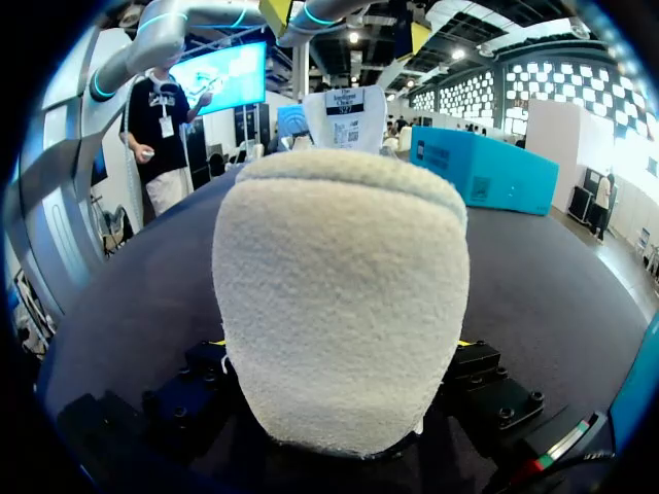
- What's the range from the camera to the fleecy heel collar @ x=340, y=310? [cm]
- roughly 4.4 centimetres
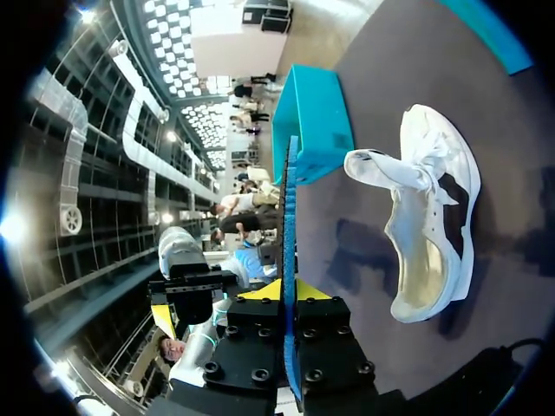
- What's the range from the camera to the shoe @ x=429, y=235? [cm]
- roughly 13.6 centimetres
